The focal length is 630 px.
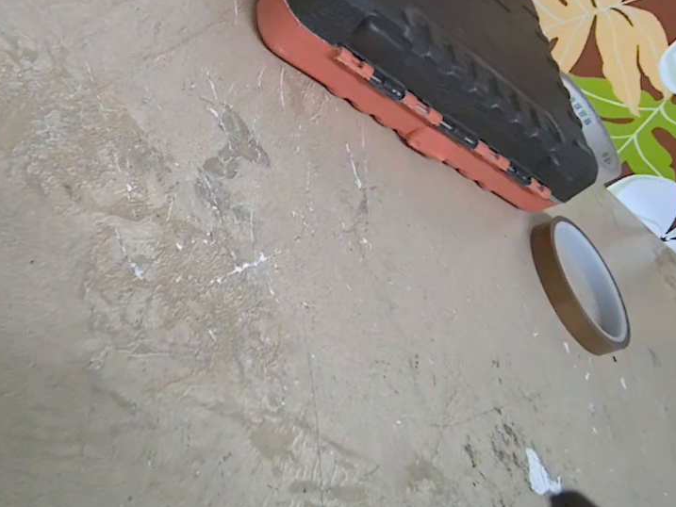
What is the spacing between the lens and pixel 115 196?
0.722 feet

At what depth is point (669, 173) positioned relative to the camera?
721mm

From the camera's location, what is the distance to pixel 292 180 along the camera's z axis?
0.997 ft

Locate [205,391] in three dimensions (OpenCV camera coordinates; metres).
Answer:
(-0.047, 0.044, 0.221)

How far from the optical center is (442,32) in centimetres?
35.5

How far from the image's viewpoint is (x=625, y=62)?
0.612 metres

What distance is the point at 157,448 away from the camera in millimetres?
199

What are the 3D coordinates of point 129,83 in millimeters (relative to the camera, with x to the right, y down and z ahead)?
(-87, -66, 246)

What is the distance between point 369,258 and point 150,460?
160 mm

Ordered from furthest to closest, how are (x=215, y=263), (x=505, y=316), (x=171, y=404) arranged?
(x=505, y=316)
(x=215, y=263)
(x=171, y=404)

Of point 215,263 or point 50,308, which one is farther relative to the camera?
point 215,263

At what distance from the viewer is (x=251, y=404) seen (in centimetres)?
23.4

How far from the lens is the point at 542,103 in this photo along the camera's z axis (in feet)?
1.419

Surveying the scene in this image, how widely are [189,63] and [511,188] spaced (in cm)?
25.1

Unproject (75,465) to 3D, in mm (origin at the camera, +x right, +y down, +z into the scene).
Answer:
(-75, 56, 177)

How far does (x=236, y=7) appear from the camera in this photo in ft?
1.068

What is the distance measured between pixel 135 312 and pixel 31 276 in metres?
0.038

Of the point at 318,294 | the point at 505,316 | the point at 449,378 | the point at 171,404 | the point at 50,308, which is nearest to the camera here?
the point at 50,308

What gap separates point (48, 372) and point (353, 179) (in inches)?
7.89

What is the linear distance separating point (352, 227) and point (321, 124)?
0.189 feet

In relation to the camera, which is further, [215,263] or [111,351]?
[215,263]

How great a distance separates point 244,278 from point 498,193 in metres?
0.252

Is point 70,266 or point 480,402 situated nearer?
point 70,266
